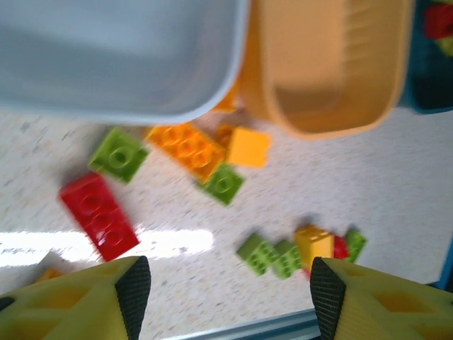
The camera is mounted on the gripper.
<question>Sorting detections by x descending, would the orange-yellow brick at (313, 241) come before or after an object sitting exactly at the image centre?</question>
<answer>before</answer>
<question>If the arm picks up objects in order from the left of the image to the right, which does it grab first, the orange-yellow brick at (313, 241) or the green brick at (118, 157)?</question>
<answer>the green brick</answer>
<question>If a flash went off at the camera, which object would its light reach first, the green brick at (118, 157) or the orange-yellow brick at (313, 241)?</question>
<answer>the green brick</answer>
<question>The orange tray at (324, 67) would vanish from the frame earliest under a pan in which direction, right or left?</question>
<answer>left</answer>
